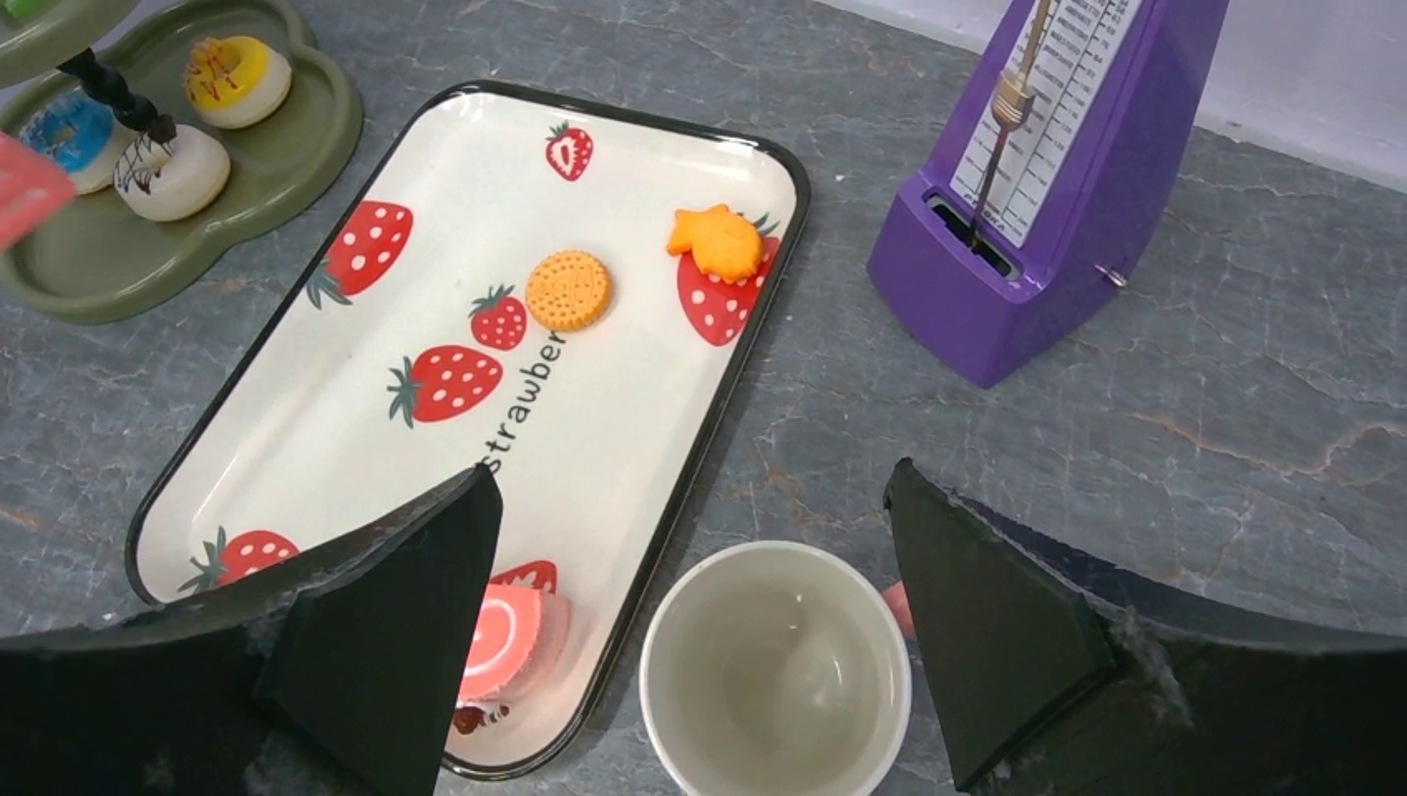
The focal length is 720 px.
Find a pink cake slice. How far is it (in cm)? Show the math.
Position in the image: (525, 614)
Edges: (502, 702), (532, 590)
Apparent size = sqrt((532 - 502)^2 + (702 - 590)^2) = 116 px
Physical size: about 4.6 cm
Depth = focal length * physical size / apparent size = 720 * 4.6 / 116 = 28.6 cm
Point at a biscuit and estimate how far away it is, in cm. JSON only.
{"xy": [569, 282], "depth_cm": 39.3}
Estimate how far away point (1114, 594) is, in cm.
8.0
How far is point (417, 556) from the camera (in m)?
0.105
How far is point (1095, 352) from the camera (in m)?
0.349
